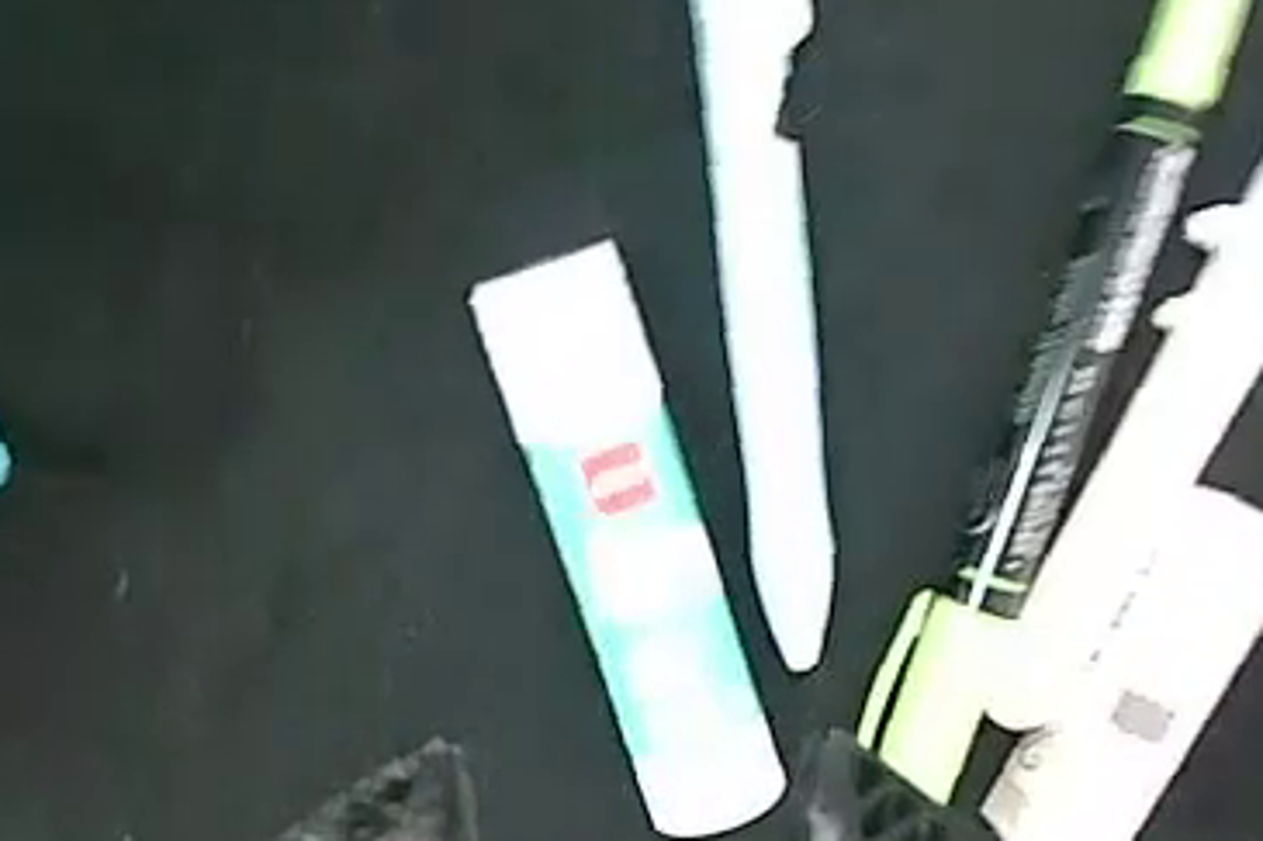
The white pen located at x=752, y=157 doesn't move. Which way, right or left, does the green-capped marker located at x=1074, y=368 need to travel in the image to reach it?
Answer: left
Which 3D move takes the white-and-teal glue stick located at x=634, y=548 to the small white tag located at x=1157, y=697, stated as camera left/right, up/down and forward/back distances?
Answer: 0.082 metres right; 0.022 metres down; 0.036 metres forward
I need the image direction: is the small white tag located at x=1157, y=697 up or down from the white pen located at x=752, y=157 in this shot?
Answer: down
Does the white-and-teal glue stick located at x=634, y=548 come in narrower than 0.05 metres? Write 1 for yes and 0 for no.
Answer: 1
